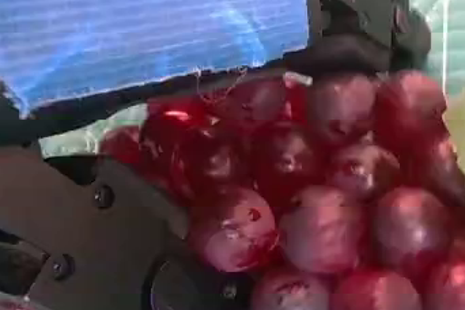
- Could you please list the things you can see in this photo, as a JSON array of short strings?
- ["red grapes", "black gripper parts with screws", "blue ribbed strip with frayed edges", "pale green surface"]
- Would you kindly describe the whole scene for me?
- This is a close-up of a cluster of shiny, dark red grapes on the right side of the view. Black gripper parts reach in from the left and across the top, and one of them is covered by a blue ribbed strip with a frayed edge. Patches of a pale green surface show behind them.
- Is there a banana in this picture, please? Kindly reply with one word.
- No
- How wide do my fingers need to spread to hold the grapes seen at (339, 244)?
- 1.6 centimeters
